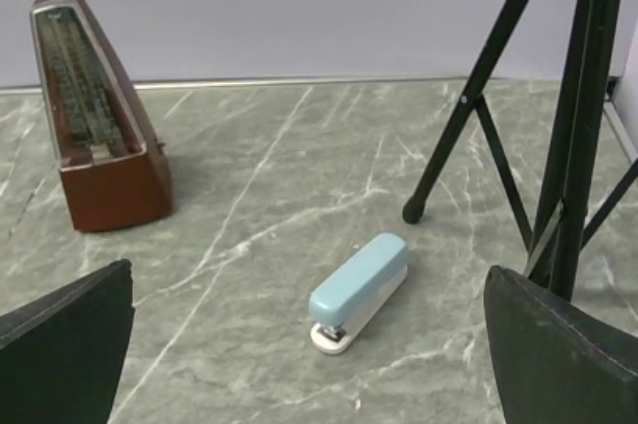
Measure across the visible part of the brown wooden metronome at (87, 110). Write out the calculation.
Real size ≈ 7.9 cm
Edges: (49, 120), (138, 97)
Size in the image = √((138 - 49)² + (120 - 97)²) = 92 px
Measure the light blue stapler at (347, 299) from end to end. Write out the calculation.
Real size ≈ 10.6 cm
Edges: (312, 342), (398, 237)
Size in the image = √((398 - 312)² + (342 - 237)²) = 136 px
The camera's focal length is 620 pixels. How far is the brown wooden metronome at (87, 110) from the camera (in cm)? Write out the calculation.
Distance from the camera = focal length · real size / size in the image = 620 · 7.9 / 92 = 53.2 cm
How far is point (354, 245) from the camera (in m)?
0.543
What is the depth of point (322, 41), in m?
0.754
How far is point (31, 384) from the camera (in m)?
0.100
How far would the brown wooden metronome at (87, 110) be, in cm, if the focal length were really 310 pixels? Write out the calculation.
Distance from the camera = focal length · real size / size in the image = 310 · 7.9 / 92 = 26.6 cm
